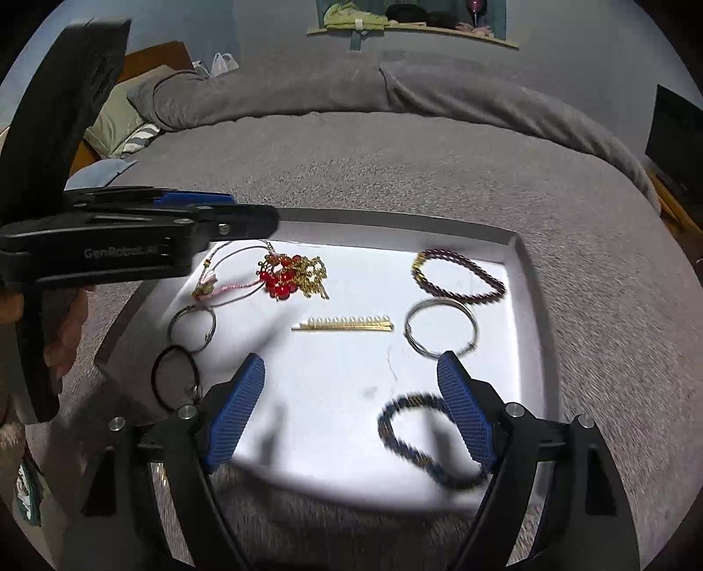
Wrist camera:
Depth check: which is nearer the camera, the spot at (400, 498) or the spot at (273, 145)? The spot at (400, 498)
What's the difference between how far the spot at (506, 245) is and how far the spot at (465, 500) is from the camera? 0.091 metres
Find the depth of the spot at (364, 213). 0.211 metres
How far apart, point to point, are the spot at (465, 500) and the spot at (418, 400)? 0.066 metres
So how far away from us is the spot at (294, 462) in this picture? 0.124 metres
